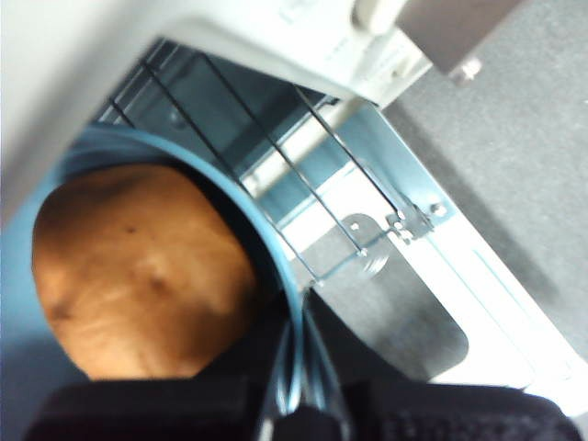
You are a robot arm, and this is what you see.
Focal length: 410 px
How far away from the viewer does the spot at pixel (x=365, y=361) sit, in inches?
About 3.4 in from the camera.

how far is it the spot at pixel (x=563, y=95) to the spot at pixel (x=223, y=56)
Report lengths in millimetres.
About 199 mm.

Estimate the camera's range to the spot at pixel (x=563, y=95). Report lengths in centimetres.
The camera is 20.1 cm from the spot at pixel (x=563, y=95).

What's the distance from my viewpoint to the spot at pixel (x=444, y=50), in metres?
Around 0.084 m.

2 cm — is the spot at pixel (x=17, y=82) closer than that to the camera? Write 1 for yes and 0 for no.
0

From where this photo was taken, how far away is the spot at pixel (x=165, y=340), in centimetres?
It's about 11.1 cm away.

